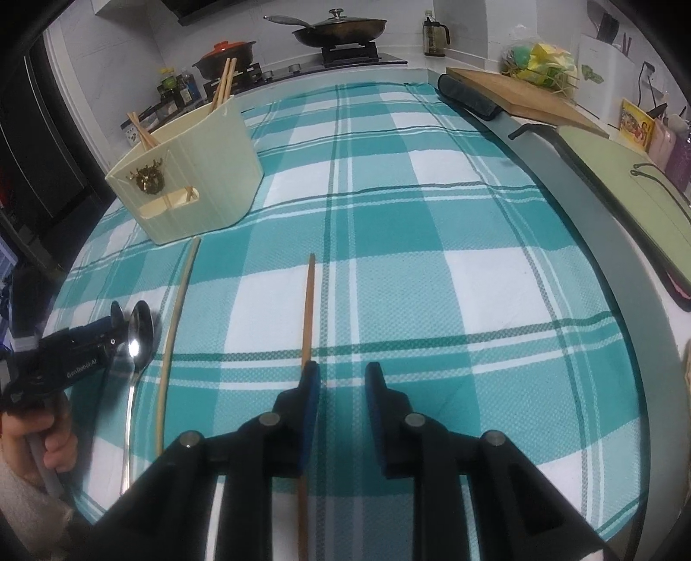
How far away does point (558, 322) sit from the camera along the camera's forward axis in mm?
152

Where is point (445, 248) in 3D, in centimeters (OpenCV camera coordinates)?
(8.7, -4.2, 20.7)

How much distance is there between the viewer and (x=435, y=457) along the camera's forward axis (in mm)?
61

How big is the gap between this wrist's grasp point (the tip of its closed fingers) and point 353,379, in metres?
0.039

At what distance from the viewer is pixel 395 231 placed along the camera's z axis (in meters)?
0.226

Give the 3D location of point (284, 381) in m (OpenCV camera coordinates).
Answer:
(-0.038, 0.056, 0.170)

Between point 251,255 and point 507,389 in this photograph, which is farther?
point 251,255

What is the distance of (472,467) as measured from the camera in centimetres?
6.1

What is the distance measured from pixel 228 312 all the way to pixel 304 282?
0.230 ft

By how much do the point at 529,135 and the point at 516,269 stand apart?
18.9 cm

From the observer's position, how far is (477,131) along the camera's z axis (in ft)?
1.079

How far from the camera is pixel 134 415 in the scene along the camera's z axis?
16.5 cm

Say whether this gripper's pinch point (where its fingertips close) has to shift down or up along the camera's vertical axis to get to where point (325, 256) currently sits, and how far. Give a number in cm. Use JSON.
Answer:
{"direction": "up", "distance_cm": 7.2}

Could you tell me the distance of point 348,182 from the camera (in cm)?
28.0

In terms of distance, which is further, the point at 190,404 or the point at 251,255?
the point at 251,255

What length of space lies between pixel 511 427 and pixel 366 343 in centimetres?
11.4

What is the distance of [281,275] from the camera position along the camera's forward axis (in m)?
0.222

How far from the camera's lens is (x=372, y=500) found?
12.0 centimetres

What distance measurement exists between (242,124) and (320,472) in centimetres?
35.1

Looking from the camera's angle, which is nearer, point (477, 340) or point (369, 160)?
point (477, 340)

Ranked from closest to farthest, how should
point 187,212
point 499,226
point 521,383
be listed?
point 521,383 → point 499,226 → point 187,212

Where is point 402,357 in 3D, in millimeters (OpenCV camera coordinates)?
(40, 38, 166)

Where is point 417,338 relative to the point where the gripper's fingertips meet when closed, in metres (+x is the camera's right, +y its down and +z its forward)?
(0.050, -0.010, 0.042)

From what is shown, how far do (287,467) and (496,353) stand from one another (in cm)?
15.0

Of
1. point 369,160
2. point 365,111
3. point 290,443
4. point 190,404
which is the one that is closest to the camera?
point 290,443

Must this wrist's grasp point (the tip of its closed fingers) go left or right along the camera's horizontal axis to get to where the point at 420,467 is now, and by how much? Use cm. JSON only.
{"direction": "right", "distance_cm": 2.1}

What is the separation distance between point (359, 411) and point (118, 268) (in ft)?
1.270
